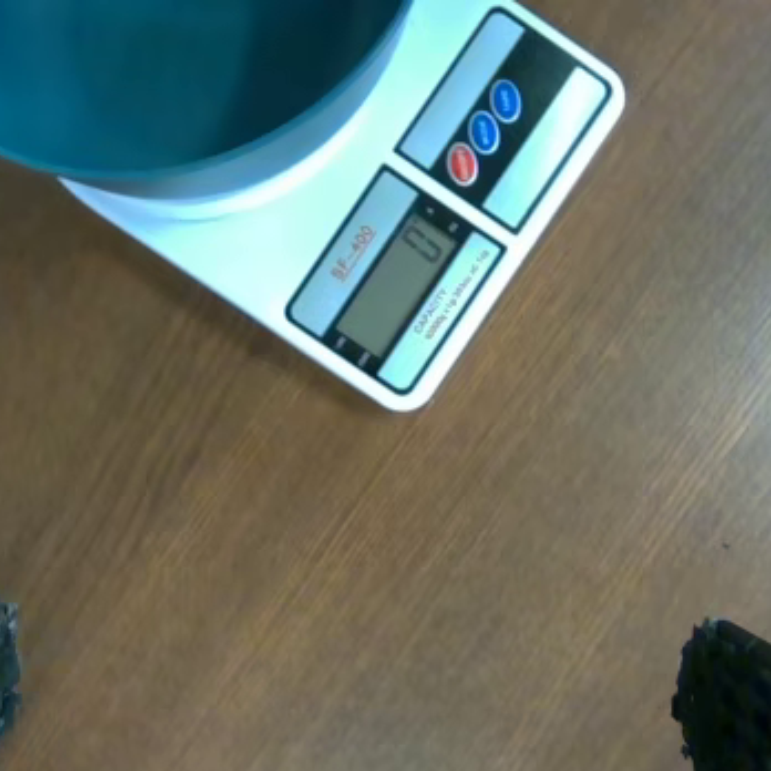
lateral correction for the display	Right.
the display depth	26.8 cm.
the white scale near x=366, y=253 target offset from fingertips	0.3 cm to the right / 0.3 cm up / 19.3 cm forward.
